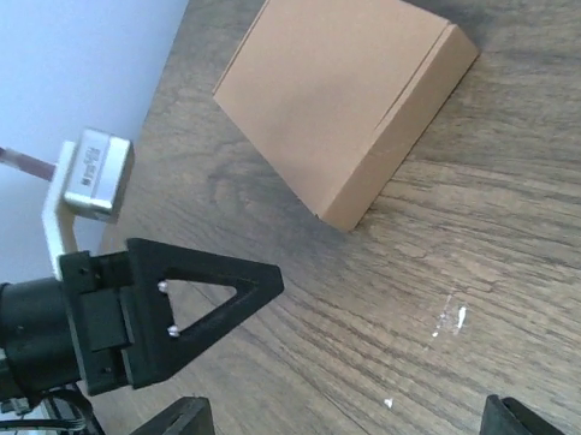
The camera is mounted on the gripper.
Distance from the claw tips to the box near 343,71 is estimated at 25.7 centimetres.
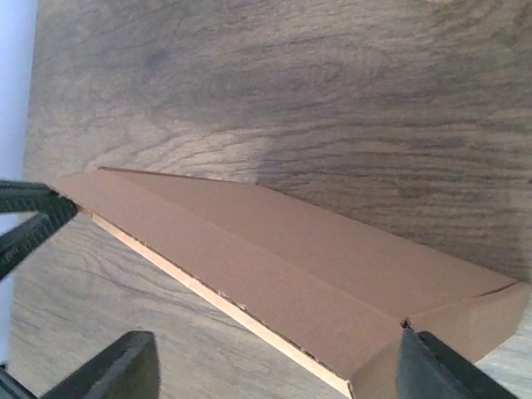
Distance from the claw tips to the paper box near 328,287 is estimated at 5.9 centimetres.
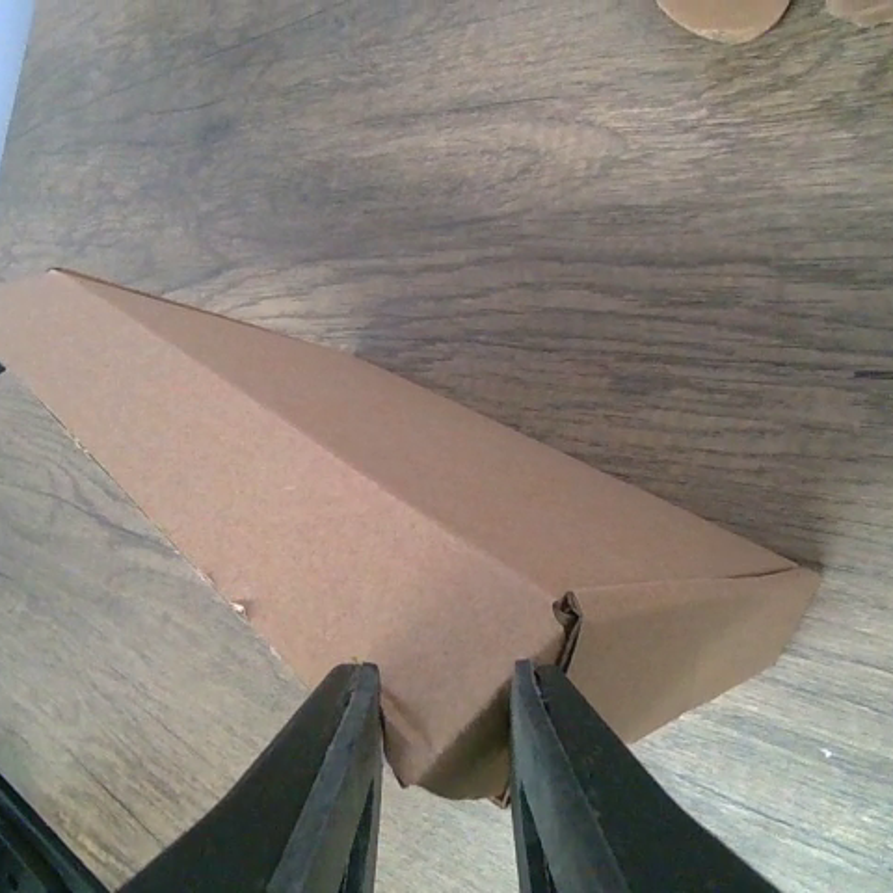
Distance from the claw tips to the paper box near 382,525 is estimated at 3.0 centimetres.
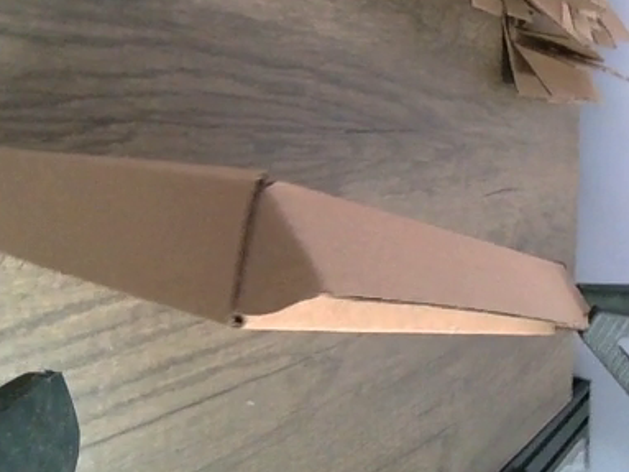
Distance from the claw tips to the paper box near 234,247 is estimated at 5.0 centimetres.
